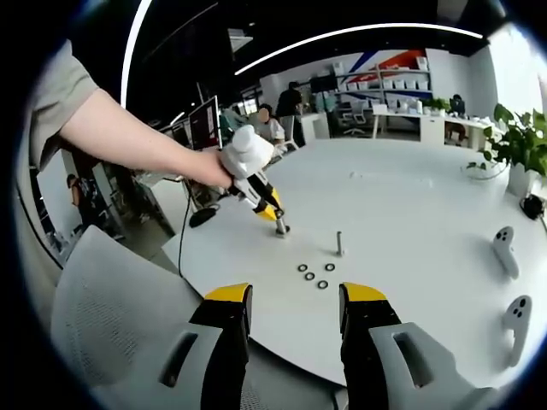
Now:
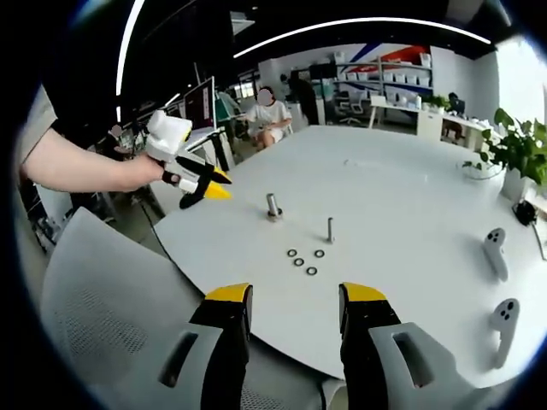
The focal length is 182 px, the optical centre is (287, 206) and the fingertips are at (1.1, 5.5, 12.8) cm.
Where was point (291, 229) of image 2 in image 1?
[300, 245]
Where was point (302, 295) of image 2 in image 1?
[312, 308]
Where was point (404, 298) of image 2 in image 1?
[411, 306]
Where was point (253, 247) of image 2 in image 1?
[263, 263]
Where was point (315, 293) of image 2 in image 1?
[325, 306]
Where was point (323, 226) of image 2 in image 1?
[332, 240]
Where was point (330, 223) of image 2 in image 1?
[339, 237]
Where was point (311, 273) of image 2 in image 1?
[322, 287]
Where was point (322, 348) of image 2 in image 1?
[328, 358]
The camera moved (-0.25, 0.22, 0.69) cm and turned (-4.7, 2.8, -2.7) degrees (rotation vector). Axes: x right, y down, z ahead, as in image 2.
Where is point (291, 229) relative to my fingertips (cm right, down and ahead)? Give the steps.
Match in image 1: (300, 245)
Lens distortion: small
Corrected for the turn = (300, 245) rotated by (4.7, -2.8, 2.7) degrees = (289, 230)
Shift in x = 289 - 291 = -2 px, too small to triangulate
Estimated depth: about 39.0 cm
Right of the camera: about 0.7 cm
Down from the camera: about 5.0 cm
From the fingertips = (right, down, depth) - fingertips = (0.7, 5.0, 39.0) - (1.1, 5.5, 12.8) = (-0.4, -0.5, 26.2) cm
Between the fingers? no
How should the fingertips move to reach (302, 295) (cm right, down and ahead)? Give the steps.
Match in image 1: (312, 308)
Lens distortion: too large to triangulate
Estimated depth: about 26.1 cm
Right of the camera: about 2.4 cm
Down from the camera: about 14.1 cm
From the fingertips = (right, down, depth) - fingertips = (2.4, 14.1, 26.1) - (1.1, 5.5, 12.8) = (1.3, 8.6, 13.3) cm
Between the fingers? no
